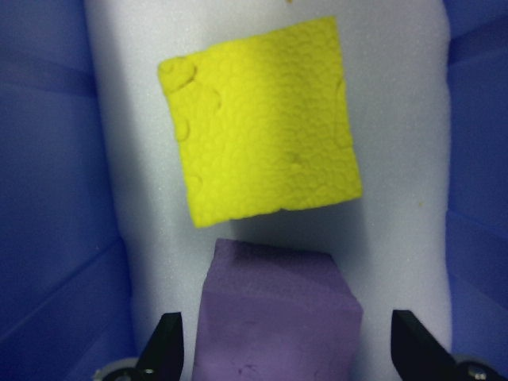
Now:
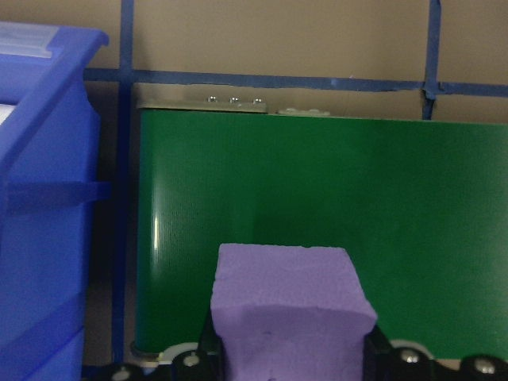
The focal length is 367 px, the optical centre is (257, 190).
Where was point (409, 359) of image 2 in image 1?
on the gripper
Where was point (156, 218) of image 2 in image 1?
out of view
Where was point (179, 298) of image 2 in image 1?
out of view
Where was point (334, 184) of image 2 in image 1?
out of view
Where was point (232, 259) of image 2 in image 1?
moved
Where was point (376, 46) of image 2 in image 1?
out of view
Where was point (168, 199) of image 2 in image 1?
out of view
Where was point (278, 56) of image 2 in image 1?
out of view
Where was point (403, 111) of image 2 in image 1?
out of view
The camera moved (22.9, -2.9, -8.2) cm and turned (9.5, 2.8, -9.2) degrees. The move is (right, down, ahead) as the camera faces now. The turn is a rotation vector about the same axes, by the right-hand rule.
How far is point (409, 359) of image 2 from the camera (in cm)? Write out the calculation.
Same point in image 1: it moves with the camera, so can't triangulate
Depth ≈ 10.6 cm
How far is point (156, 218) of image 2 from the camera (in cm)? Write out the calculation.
Same point in image 1: out of view, so can't triangulate
Depth ≈ 22.9 cm
